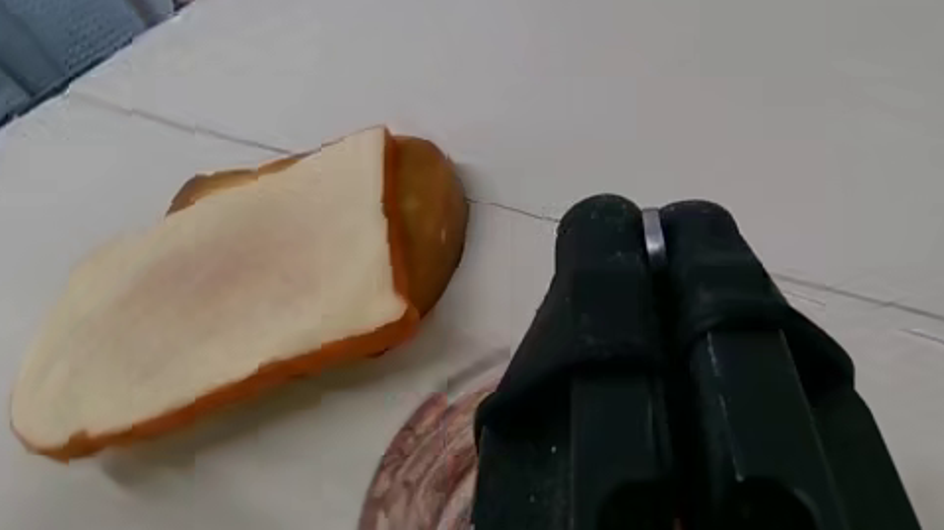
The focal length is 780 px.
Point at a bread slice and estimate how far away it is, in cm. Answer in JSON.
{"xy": [272, 280], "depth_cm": 24.9}
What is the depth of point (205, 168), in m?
0.399
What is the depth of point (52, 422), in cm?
23.2
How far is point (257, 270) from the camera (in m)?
0.255
